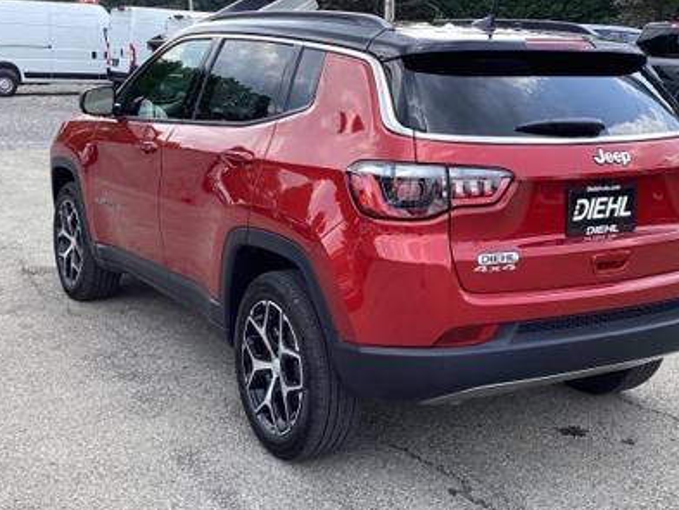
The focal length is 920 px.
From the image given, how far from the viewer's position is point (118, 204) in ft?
16.7

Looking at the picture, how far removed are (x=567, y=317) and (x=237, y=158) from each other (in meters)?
1.51

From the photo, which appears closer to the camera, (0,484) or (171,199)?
(0,484)

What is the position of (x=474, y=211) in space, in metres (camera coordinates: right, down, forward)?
(0.45, -0.14, 3.03)

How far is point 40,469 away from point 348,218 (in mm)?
1620

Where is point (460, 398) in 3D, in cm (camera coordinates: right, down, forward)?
(42, 50, 319)

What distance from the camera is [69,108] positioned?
77.1 ft

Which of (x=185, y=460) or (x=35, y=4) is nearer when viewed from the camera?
(x=185, y=460)

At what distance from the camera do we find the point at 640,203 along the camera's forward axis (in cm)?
337

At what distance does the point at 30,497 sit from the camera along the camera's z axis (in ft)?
11.3

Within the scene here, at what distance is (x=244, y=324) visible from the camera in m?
3.82

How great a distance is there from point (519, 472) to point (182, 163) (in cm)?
205

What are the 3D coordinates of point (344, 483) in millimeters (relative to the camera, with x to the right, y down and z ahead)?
(21, 875, 3543)

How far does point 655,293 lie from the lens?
11.2 ft

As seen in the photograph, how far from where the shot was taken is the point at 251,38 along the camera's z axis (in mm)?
4116

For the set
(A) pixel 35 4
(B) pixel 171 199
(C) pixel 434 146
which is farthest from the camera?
(A) pixel 35 4

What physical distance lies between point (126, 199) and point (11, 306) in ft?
4.82

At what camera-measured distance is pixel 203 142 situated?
13.6 feet

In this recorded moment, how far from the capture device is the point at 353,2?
160ft

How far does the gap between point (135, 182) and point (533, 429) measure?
7.81 ft

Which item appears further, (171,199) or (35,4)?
(35,4)

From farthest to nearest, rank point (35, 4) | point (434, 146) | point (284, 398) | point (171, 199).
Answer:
point (35, 4)
point (171, 199)
point (284, 398)
point (434, 146)

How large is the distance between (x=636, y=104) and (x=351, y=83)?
1162 mm
